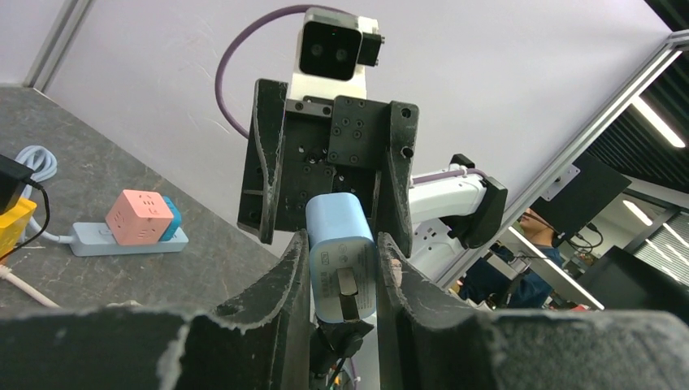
* **the plug located at [340, 264] camera distance:** 14 cm.
* **distance from camera to the pink cube located at [135, 217]:** 49 cm.
* **the power strip located at [96, 240] range from camera:** 49 cm.
* **point [433, 158] depth from viewpoint:** 82 cm.
* **farthest of point [416, 265] and point [405, 50]:** Point [405, 50].
* **range to point [552, 39]:** 75 cm.
* **the power strip located at [96, 240] / the plug located at [340, 264] distance:** 50 cm.
* **point [405, 50] to point [416, 265] straight line:** 47 cm.
